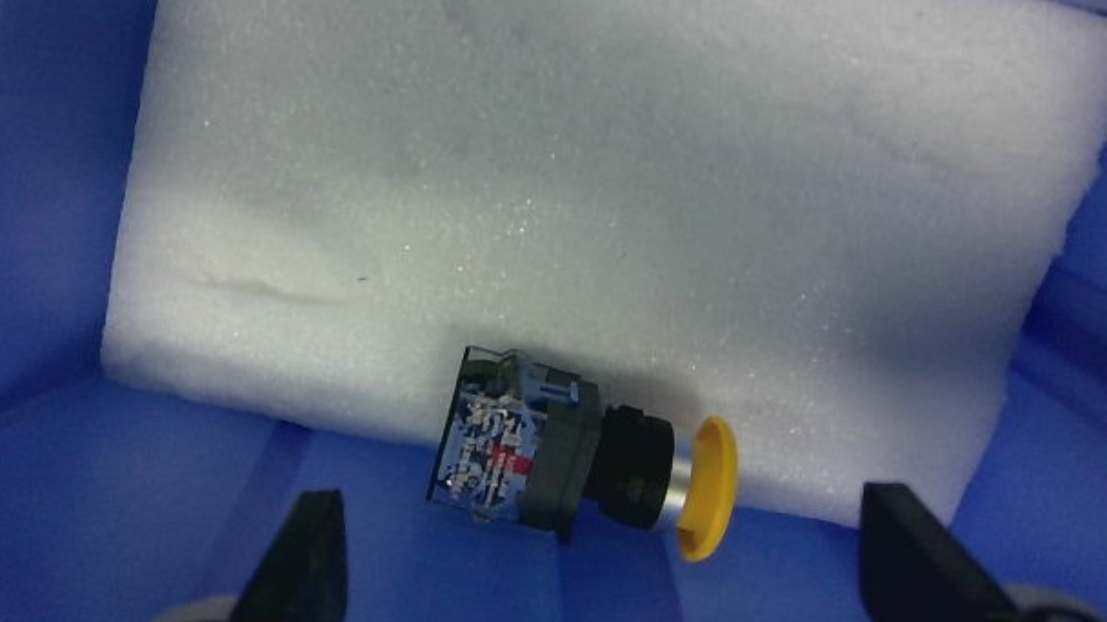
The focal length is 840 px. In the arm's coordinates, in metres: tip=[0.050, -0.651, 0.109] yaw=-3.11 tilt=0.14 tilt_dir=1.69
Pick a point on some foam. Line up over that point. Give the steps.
Foam: pixel (580, 130)
Where the gripper would land: (569, 334)
Error right in the picture: about 0.003 m
Error up in the picture: about 0.059 m
Picture right, in the arm's axes = (cos(yaw), sin(yaw)) = (cos(-3.11), sin(-3.11)) = (-1.000, -0.032)
Picture up, in the arm's axes = (-sin(yaw), cos(yaw)) = (0.032, -1.000)
Move = error right * picture right + error up * picture up = 0.003 * (-1.000, -0.032) + 0.059 * (0.032, -1.000) = (-0.001, -0.059) m
New position = tip + move = (0.050, -0.651) + (-0.001, -0.059) = (0.049, -0.710) m
Length of the move = sqrt((-0.001)^2 + (-0.059)^2) = 0.059 m
Lined up before the move (within 0.02 m)? 0.059 >= 0.02, so no
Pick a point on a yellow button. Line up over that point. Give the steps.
Yellow button: pixel (580, 457)
Where the gripper would land: (569, 334)
Error right in the picture: about 0.000 m
Error up in the picture: about -0.020 m
Picture right, in the arm's axes = (cos(yaw), sin(yaw)) = (cos(-3.11), sin(-3.11)) = (-1.000, -0.032)
Picture up, in the arm's axes = (-sin(yaw), cos(yaw)) = (0.032, -1.000)
Move = error right * picture right + error up * picture up = 0.000 * (-1.000, -0.032) + (-0.020) * (0.032, -1.000) = (-0.001, 0.020) m
New position = tip + move = (0.050, -0.651) + (-0.001, 0.020) = (0.049, -0.631) m
Length of the move = sqrt((-0.001)^2 + 0.020^2) = 0.02002 m
Lined up before the move (within 0.02 m)? 0.02002 >= 0.02, so no
